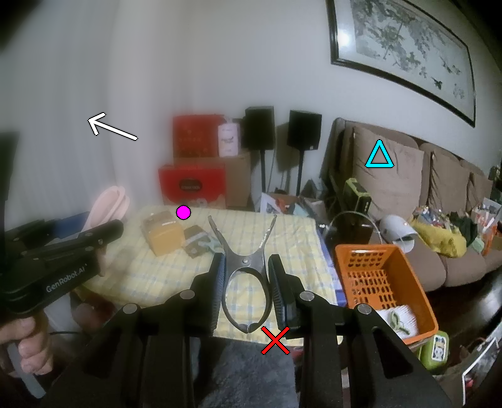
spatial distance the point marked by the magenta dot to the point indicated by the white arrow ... 44.2 cm.
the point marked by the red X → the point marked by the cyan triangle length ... 105.5 cm.
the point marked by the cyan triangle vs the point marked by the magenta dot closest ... The point marked by the magenta dot.
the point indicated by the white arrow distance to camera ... 39.9 cm.
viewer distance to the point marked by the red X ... 25.4 cm.
